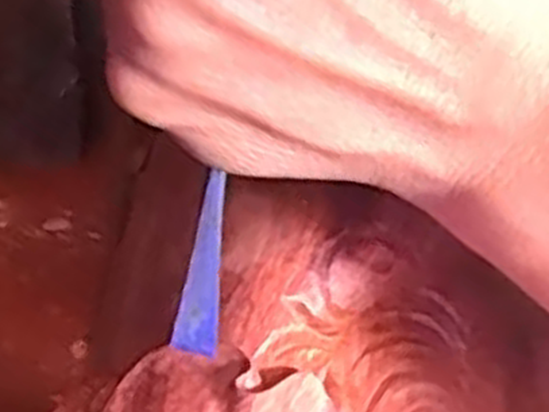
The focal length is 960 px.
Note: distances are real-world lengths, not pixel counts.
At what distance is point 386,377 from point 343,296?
0.084 ft

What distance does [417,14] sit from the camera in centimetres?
14.9

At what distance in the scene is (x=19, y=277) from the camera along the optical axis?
0.582 metres

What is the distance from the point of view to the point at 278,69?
15.2cm

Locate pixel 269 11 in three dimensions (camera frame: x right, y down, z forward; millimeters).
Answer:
(-1, -29, 145)

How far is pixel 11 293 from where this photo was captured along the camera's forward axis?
1.891ft

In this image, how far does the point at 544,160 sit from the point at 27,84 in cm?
46.9

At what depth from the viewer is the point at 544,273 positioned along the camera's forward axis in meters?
0.172

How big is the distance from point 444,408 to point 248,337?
6.1cm

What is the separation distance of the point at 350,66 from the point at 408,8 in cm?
1.2

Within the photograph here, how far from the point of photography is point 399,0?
0.147 metres

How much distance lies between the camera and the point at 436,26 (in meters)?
0.151

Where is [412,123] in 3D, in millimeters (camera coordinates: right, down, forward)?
(23, -14, 163)

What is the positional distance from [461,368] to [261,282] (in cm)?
6.9

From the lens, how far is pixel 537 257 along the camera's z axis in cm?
17.2

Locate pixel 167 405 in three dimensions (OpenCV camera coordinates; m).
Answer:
(-0.022, 0.041, 0.195)

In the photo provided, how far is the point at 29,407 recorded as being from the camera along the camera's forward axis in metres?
0.532

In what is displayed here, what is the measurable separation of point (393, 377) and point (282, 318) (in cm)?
3.9
